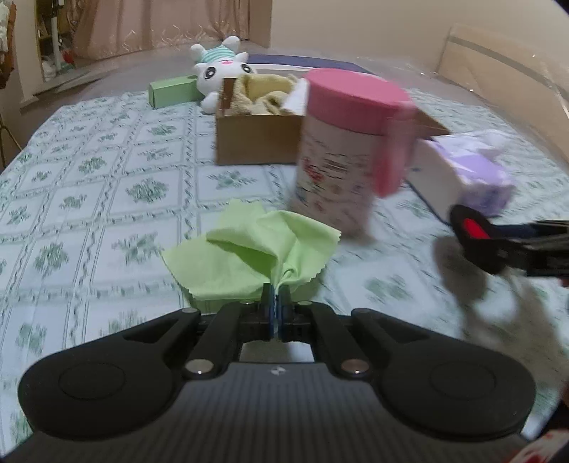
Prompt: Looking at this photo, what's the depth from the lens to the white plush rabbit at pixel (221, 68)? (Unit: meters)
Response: 0.428 m

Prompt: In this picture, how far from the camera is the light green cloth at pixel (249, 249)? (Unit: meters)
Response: 0.168 m

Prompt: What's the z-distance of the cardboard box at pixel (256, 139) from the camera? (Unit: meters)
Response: 0.295 m

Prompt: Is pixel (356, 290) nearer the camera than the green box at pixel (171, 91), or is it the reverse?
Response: Pixel (356, 290)

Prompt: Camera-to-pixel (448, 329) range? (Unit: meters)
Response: 0.173 m

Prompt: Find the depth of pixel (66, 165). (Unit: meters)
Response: 0.303 m

